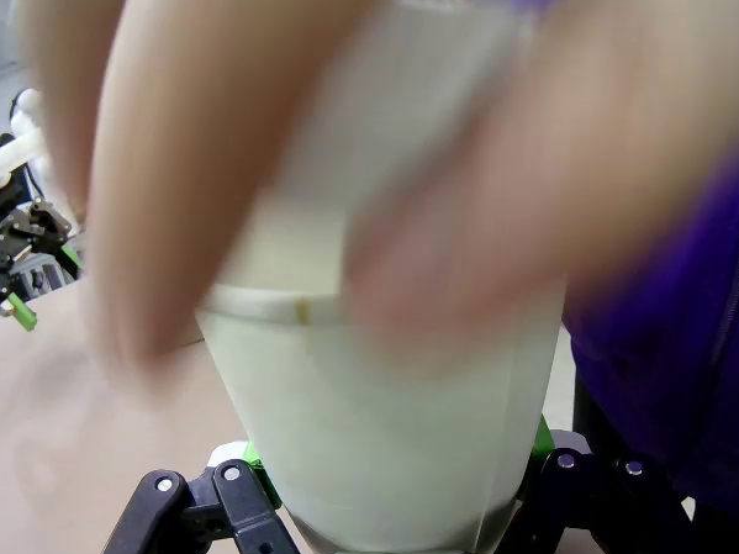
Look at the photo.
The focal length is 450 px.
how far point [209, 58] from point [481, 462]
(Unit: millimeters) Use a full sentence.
Point [481, 462] lies at a distance from point [209, 58] of about 92 mm.
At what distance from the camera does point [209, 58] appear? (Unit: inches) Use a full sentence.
Along the camera's viewing axis, point [209, 58] is 2.6 in out.
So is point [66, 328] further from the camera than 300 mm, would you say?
yes
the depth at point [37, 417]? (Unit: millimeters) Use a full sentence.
From the lens, point [37, 417] is about 360 mm away.
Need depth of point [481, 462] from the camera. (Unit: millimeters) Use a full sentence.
Point [481, 462] lies at roughly 84 mm from the camera.
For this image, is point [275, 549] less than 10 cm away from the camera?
yes
